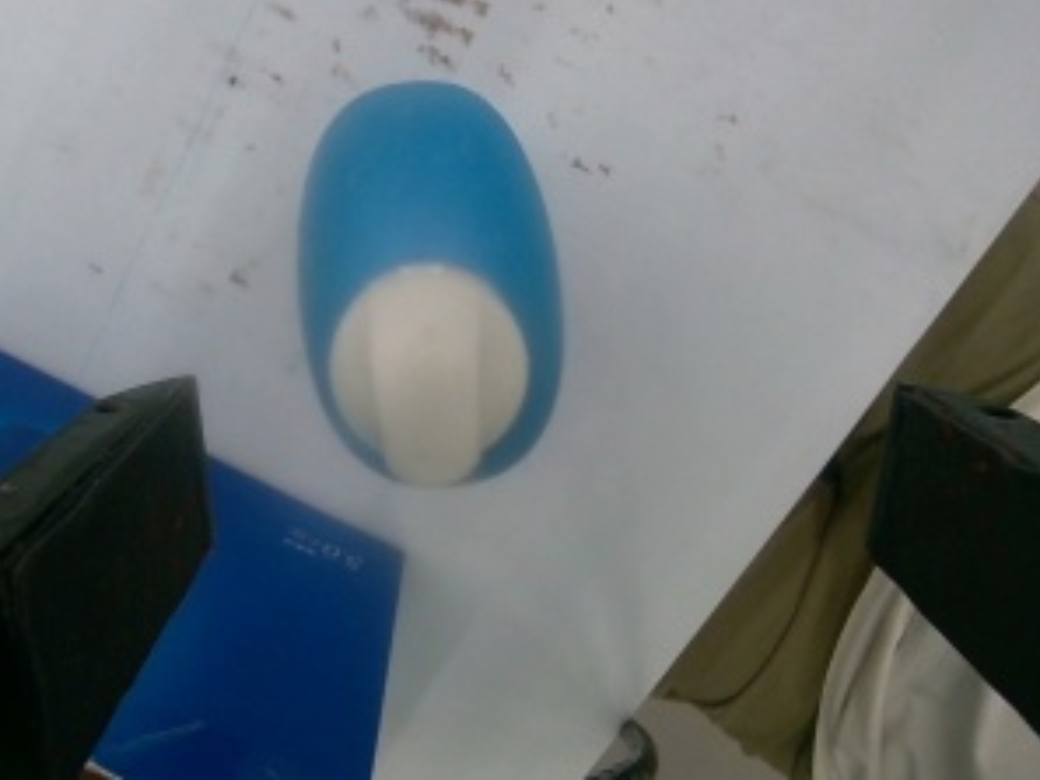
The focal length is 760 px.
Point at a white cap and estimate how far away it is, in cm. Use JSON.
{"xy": [428, 362], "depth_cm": 11.8}
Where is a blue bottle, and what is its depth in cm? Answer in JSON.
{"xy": [428, 278], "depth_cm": 12.5}
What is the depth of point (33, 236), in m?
0.307
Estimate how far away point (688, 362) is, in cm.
32.5
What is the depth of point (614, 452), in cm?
33.5
